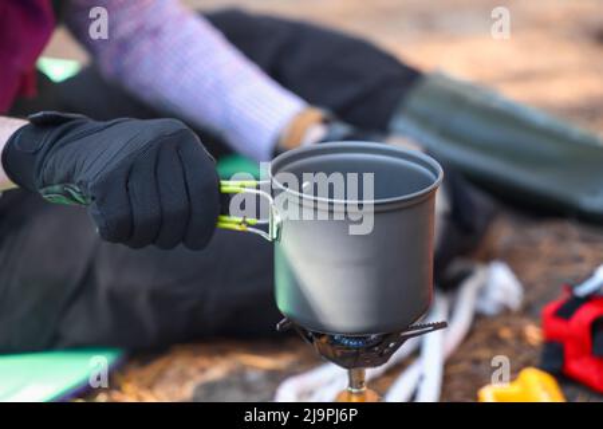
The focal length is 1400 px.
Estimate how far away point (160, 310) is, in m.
1.258
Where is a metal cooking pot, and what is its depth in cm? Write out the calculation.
Position in the image: (347, 258)
Edges: (326, 145), (374, 333)
Apparent size = √((374 - 326)² + (333 - 145)²) = 194 px
Real size ≈ 13.3 cm
Depth = focal length · real size / apparent size = 1400 · 13.3 / 194 = 96.0 cm
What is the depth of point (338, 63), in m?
1.537
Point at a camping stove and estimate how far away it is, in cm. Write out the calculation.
Position in the image: (358, 353)
Edges: (279, 330), (446, 325)
Apparent size = √((446 - 279)² + (330 - 325)²) = 167 px
Real size ≈ 12.0 cm
Depth = focal length · real size / apparent size = 1400 · 12.0 / 167 = 100.6 cm
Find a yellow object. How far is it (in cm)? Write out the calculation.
Position in the image: (524, 389)
Edges: (477, 393), (558, 385)
Apparent size = √((558 - 477)² + (393 - 385)²) = 81 px
Real size ≈ 6.6 cm
Depth = focal length · real size / apparent size = 1400 · 6.6 / 81 = 114.1 cm
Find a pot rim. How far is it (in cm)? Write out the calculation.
Position in the image: (359, 150)
Edges: (271, 165), (442, 172)
Apparent size = √((442 - 271)² + (172 - 165)²) = 171 px
Real size ≈ 12.3 cm
Depth = focal length · real size / apparent size = 1400 · 12.3 / 171 = 100.7 cm
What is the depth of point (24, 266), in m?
1.247
